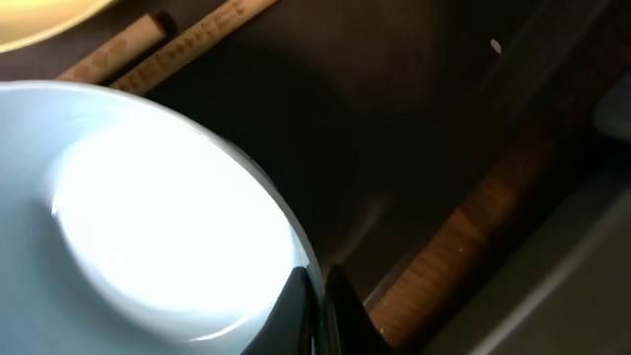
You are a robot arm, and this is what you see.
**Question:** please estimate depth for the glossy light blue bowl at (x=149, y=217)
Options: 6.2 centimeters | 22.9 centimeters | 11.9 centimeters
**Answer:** 11.9 centimeters

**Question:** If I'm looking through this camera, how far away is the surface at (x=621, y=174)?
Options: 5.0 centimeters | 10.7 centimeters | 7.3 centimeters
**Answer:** 10.7 centimeters

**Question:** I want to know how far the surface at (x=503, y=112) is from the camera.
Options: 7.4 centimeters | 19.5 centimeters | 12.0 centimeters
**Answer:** 12.0 centimeters

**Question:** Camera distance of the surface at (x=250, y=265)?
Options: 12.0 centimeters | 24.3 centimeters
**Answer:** 12.0 centimeters

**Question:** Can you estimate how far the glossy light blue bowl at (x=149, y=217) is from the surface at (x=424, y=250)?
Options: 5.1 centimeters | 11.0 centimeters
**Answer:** 11.0 centimeters

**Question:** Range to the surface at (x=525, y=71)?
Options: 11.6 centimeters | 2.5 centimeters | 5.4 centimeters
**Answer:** 11.6 centimeters

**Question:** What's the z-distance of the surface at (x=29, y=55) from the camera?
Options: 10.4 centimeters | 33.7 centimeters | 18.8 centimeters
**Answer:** 10.4 centimeters

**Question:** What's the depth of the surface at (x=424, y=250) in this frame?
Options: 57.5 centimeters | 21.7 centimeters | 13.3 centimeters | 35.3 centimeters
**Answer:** 13.3 centimeters

